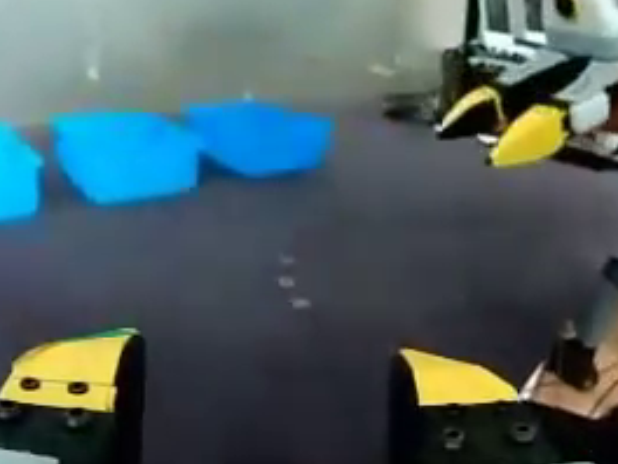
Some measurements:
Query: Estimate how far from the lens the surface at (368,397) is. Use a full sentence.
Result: The surface at (368,397) appears at a camera distance of 24.7 cm.
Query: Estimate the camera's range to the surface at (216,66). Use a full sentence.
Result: Seen from the camera, the surface at (216,66) lies at a depth of 87.1 cm.
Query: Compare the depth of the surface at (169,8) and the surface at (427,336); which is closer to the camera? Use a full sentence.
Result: Of the two, the surface at (169,8) and the surface at (427,336), the one nearest the camera is the surface at (427,336).
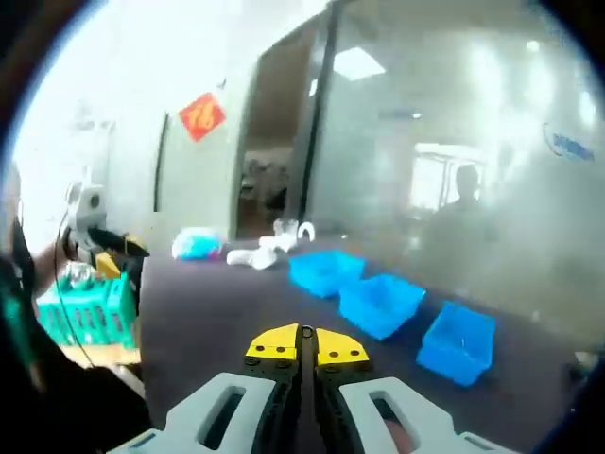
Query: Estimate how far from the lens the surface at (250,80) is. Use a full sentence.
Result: The surface at (250,80) appears at a camera distance of 133.3 cm.
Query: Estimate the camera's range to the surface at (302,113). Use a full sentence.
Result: Seen from the camera, the surface at (302,113) lies at a depth of 85.6 cm.
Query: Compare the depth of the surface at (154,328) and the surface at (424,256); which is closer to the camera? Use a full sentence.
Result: Of the two, the surface at (154,328) and the surface at (424,256), the one nearest the camera is the surface at (154,328).
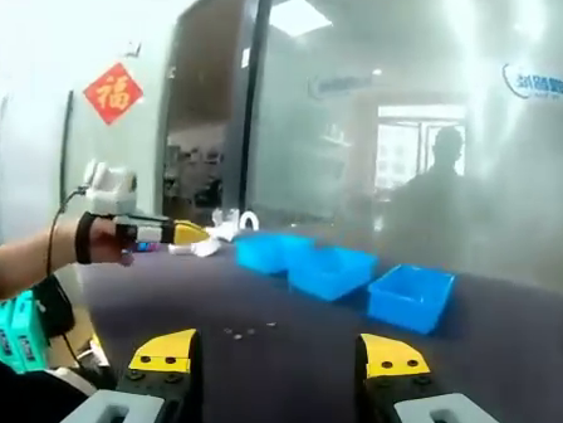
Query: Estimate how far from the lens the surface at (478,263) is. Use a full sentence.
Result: The surface at (478,263) appears at a camera distance of 54.2 cm.
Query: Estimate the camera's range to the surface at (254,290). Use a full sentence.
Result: Seen from the camera, the surface at (254,290) lies at a depth of 46.9 cm.
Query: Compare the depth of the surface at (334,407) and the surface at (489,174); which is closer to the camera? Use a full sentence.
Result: Of the two, the surface at (334,407) and the surface at (489,174), the one nearest the camera is the surface at (334,407).
